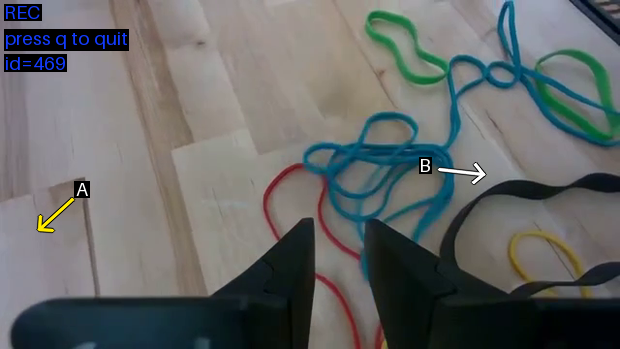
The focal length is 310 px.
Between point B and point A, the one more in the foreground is point A.
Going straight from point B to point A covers 23 cm.
